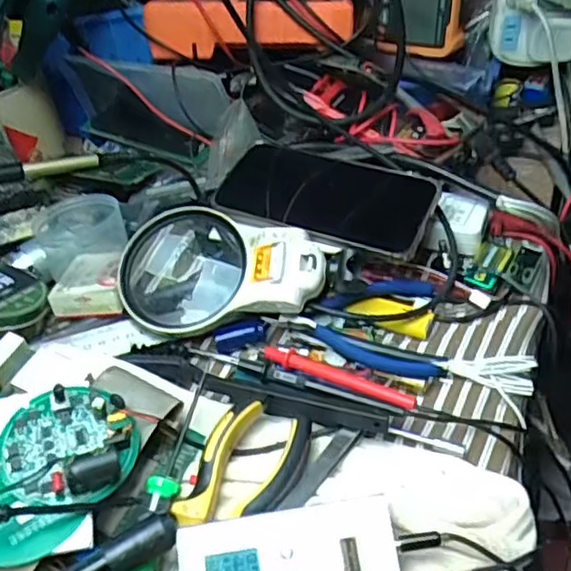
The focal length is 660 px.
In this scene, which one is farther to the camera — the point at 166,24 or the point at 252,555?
the point at 166,24

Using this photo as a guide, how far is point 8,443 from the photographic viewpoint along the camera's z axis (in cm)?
35.6

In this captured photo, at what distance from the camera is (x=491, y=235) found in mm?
516

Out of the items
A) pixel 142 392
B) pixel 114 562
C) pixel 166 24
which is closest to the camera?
pixel 114 562

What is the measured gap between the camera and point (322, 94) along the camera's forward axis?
55.3cm

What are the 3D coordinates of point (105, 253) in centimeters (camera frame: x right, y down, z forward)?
(-14.2, -2.6, 52.0)

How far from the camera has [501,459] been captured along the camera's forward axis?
15.77 inches

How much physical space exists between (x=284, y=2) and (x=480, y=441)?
1.216 ft

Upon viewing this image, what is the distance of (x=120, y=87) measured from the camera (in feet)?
1.923

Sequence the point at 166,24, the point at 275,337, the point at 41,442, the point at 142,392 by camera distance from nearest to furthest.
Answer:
1. the point at 41,442
2. the point at 142,392
3. the point at 275,337
4. the point at 166,24

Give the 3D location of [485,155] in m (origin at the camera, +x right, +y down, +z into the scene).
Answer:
(0.161, -0.104, 0.524)

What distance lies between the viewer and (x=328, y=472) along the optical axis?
376 millimetres

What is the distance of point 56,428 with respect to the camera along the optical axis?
367 mm

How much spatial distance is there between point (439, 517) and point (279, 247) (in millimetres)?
196

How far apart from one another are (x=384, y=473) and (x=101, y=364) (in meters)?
0.189

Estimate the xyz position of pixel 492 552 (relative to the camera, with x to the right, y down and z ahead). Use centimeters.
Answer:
(10.5, 13.5, 34.0)

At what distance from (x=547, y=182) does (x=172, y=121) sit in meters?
0.337

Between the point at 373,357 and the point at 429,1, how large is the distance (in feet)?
1.115

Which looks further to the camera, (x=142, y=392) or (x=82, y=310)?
(x=82, y=310)

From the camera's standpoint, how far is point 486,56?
2.126ft

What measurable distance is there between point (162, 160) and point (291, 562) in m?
0.375

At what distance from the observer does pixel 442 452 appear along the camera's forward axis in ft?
1.305
